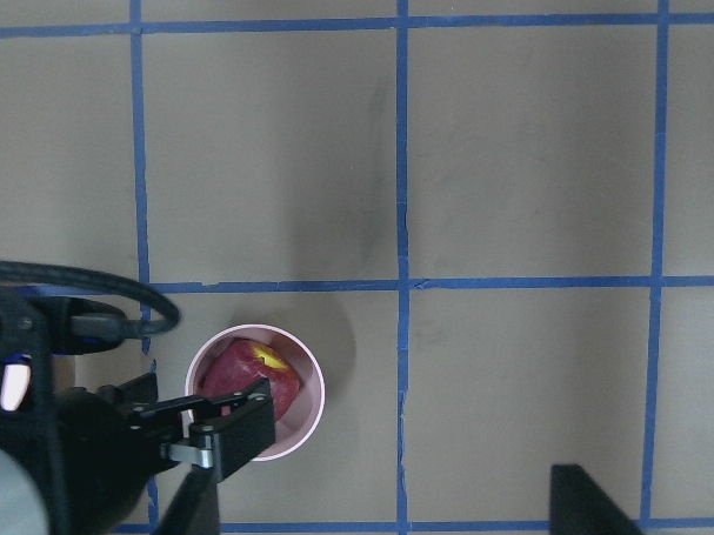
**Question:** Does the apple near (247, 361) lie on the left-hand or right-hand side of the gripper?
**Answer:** left

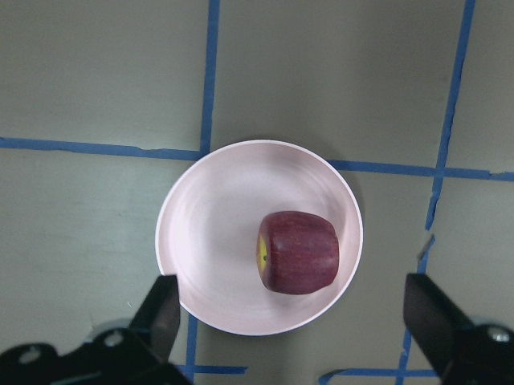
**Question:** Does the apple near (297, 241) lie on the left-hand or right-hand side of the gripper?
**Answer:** right

